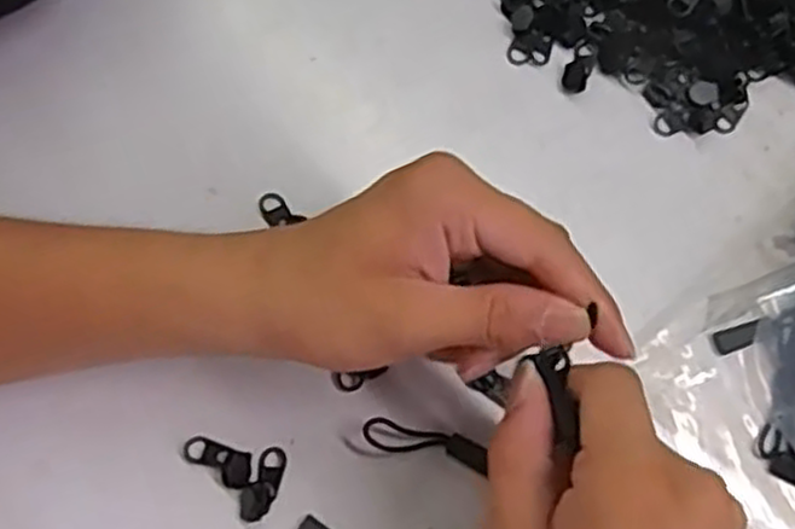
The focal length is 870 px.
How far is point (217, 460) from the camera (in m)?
0.325
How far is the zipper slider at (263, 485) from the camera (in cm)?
32.5
